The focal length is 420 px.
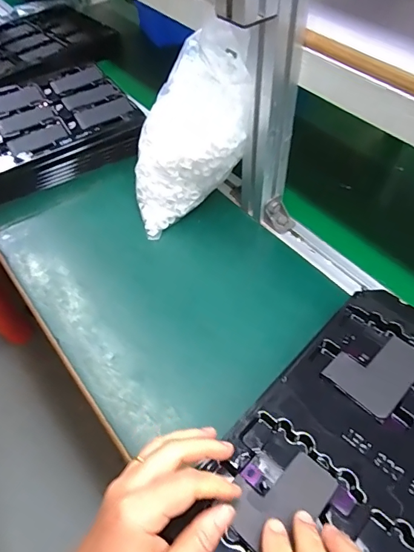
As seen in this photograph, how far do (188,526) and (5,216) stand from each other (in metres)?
0.486

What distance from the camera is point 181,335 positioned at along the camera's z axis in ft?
1.497

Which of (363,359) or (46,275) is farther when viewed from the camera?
(46,275)

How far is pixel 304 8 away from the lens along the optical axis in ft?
1.251

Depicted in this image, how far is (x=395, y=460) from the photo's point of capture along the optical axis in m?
0.312

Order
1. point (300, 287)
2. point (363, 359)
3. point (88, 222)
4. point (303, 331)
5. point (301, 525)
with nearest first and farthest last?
point (301, 525) < point (363, 359) < point (303, 331) < point (300, 287) < point (88, 222)

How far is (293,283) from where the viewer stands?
19.70 inches

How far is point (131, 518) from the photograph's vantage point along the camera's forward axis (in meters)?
0.249

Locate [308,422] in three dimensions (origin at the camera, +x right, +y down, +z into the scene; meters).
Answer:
(0.081, 0.117, 0.331)

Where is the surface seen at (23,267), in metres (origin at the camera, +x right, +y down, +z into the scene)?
(-0.228, -0.010, 0.515)

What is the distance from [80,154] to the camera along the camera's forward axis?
615 millimetres

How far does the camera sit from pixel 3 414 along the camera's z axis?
4.207ft

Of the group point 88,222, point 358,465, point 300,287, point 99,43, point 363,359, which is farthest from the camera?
point 99,43

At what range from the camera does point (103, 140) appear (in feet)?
2.028

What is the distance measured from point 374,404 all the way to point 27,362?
1199 millimetres

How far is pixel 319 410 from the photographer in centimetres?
33.8

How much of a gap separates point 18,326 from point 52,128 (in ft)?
2.681

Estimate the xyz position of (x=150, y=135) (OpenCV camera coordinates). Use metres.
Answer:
(-0.069, -0.170, 0.504)

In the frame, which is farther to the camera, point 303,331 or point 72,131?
point 72,131

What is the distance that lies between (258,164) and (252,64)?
111 millimetres

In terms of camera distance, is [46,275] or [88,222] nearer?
[46,275]

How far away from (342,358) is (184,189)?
276 mm

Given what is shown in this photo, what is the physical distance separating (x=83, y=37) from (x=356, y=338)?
2.686ft
